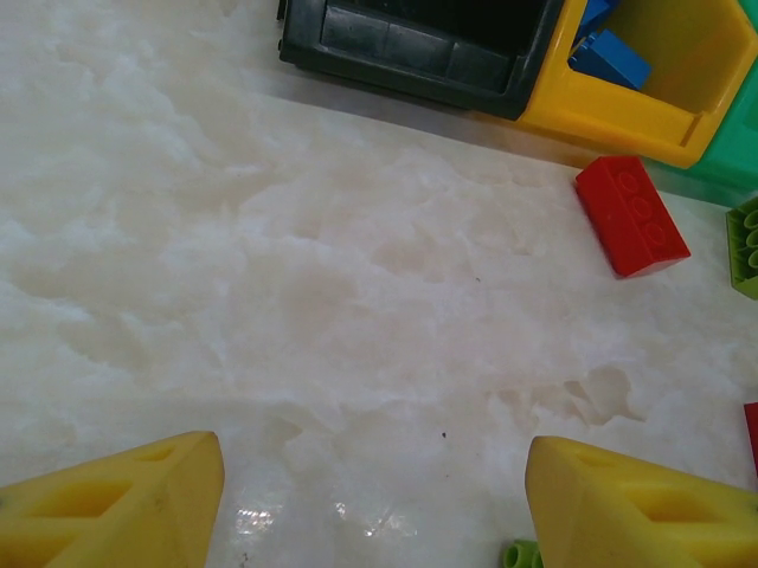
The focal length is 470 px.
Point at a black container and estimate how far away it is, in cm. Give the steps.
Pixel: (467, 53)
Opposite edges: (282, 59), (543, 59)
Span in the image = 543 - 282 = 261 px
Actual span ≈ 12.2 cm
Distance = focal length * actual span / span in the image = 470 * 12.2 / 261 = 22.0 cm
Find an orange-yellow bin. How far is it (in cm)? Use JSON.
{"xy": [699, 44], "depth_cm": 26.7}
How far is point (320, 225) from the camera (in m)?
0.20
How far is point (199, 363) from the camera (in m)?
0.16
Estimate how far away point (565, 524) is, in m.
0.08
